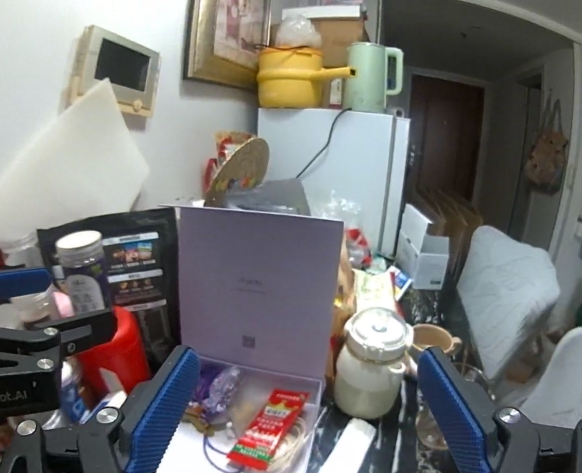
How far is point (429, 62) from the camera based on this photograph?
9.370ft

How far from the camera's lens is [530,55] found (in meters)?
1.611

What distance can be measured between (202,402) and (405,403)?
0.310 metres

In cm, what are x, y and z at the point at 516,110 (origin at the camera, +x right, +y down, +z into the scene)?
(222.0, -132.0, 240.3)

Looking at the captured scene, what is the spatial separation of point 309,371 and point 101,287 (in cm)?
29.5

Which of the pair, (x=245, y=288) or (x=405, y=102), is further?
(x=405, y=102)

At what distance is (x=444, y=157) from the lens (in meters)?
3.416

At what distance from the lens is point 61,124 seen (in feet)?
1.322

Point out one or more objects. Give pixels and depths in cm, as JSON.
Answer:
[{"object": "dark marbled counter", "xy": [398, 471], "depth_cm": 31.1}, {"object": "white packet", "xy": [344, 463], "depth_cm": 31.2}, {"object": "cream teapot", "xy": [375, 365], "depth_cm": 36.4}, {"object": "black pouch", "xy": [135, 259], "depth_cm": 42.2}, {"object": "red container", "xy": [120, 352], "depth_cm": 33.7}]

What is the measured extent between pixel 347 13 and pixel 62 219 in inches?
44.53

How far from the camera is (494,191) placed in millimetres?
2923

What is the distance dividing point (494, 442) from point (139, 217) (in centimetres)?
46.5

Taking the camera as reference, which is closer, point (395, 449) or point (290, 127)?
point (395, 449)

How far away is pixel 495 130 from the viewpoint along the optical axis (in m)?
2.885

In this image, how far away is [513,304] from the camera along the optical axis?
0.528 meters

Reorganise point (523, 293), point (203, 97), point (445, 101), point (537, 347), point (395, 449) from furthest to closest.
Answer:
point (445, 101)
point (537, 347)
point (203, 97)
point (523, 293)
point (395, 449)

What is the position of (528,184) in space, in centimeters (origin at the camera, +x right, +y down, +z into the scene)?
(185.7, -45.1, 197.4)

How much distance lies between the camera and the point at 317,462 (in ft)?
1.092
